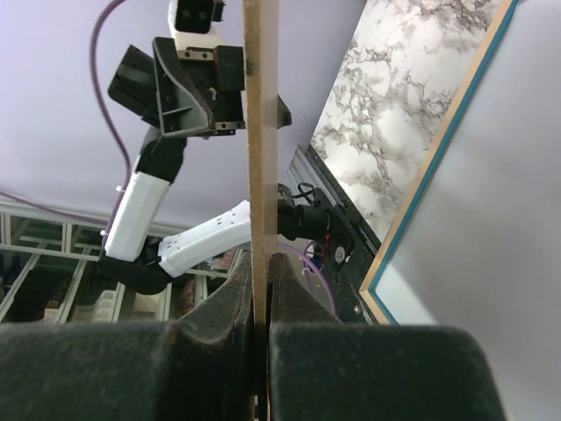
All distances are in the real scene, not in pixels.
need distance pixel (503, 189) to pixel (531, 194)
Round it.
3 centimetres
From the camera, how far is pixel (493, 338)? Round it.
32 centimetres
how far pixel (41, 131) from pixel (456, 342)
Round it.
90 centimetres
So how far away from us is pixel (503, 189) in this picture? Round it.
34 centimetres
am i right that pixel (456, 342) is further from camera than pixel (531, 194)
nope
Which has the larger distance to the camera, pixel (173, 217) or pixel (41, 131)?
pixel (173, 217)
please estimate depth for pixel (13, 316)
Round it.
242 centimetres
